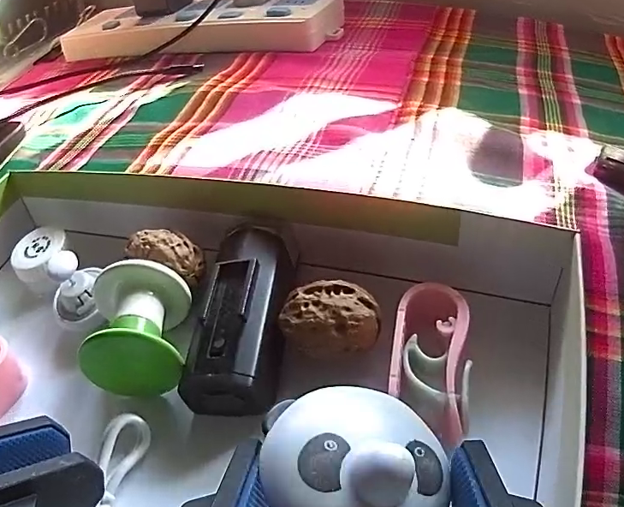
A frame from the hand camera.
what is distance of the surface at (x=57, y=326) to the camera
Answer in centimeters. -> Close to 18.8 centimeters.
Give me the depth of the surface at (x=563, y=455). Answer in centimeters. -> Its depth is about 10.9 centimeters.
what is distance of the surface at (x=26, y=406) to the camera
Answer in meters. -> Roughly 0.163 meters from the viewpoint.
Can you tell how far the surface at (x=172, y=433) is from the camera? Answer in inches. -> 5.9 inches, roughly.
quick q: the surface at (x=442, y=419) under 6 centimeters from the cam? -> No.
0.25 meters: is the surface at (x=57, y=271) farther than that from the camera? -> No.
